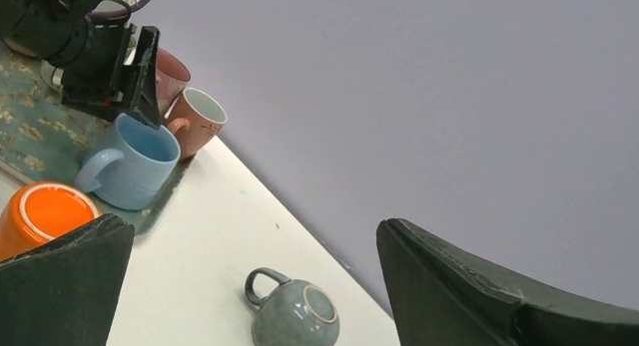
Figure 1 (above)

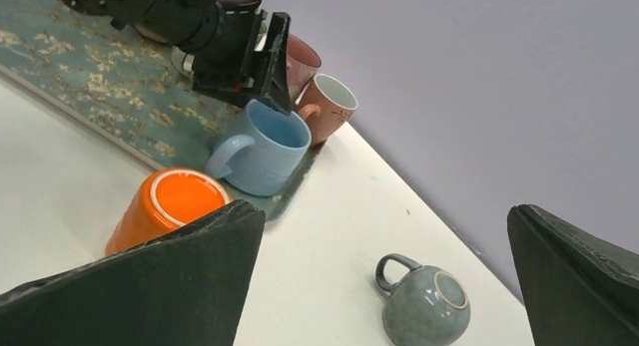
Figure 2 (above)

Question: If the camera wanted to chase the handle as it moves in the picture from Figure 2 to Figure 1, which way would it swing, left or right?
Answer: left

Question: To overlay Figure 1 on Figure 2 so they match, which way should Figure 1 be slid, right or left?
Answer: right

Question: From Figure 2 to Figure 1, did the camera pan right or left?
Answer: right

